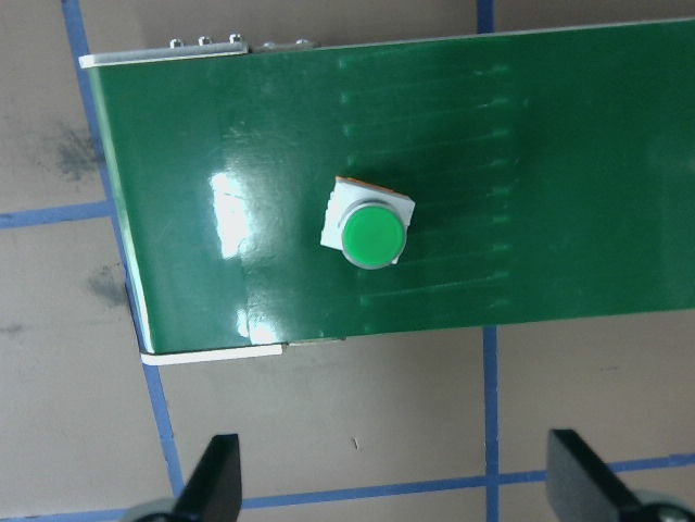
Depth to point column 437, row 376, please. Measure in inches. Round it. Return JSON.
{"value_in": 14}
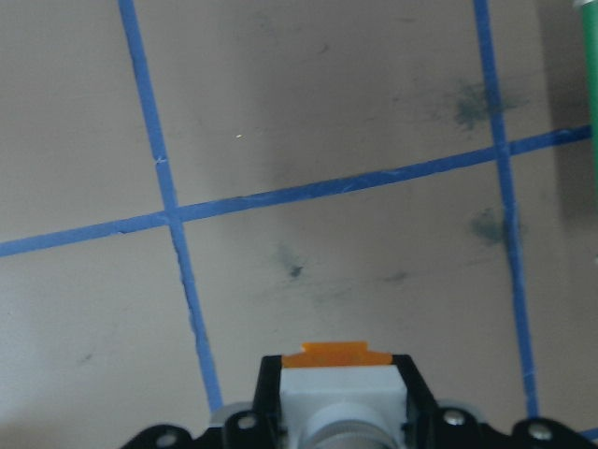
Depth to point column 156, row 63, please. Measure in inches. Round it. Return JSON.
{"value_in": 12}
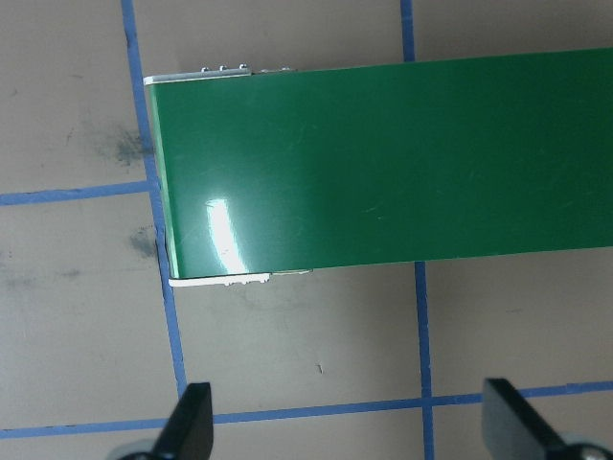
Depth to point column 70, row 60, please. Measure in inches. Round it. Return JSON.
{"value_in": 16}
